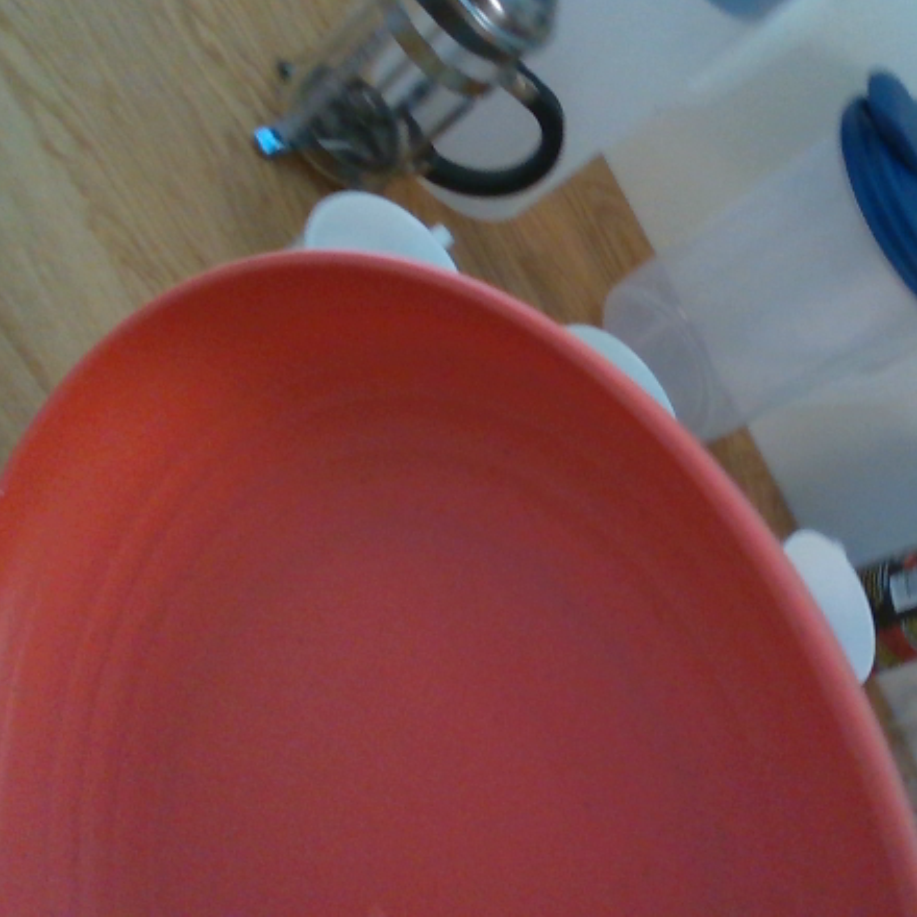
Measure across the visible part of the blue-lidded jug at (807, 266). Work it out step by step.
Physical span ≈ 11.6 cm
Edge pixels: (749, 197), (888, 363)
Apparent span = sqrt((888 - 749)^2 + (363 - 197)^2) = 217 px
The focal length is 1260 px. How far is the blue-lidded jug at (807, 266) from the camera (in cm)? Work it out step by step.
Distance from the camera = focal length * physical span / apparent span = 1260 * 11.6 / 217 = 67.4 cm
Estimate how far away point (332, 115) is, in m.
0.61
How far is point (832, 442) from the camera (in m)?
0.81
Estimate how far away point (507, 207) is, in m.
0.73
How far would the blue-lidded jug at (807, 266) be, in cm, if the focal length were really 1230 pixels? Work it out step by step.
Distance from the camera = focal length * physical span / apparent span = 1230 * 11.6 / 217 = 65.8 cm
